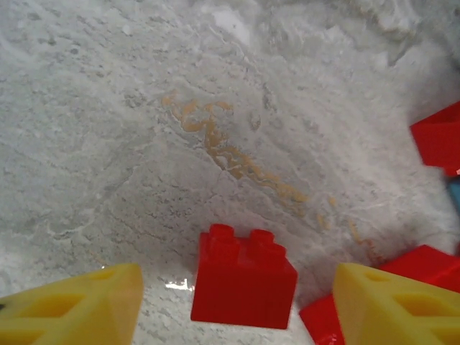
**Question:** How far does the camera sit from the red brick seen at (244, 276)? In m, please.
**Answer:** 0.086 meters, roughly.

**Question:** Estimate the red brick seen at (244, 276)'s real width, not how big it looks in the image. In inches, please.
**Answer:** I'd estimate 1.2 inches.

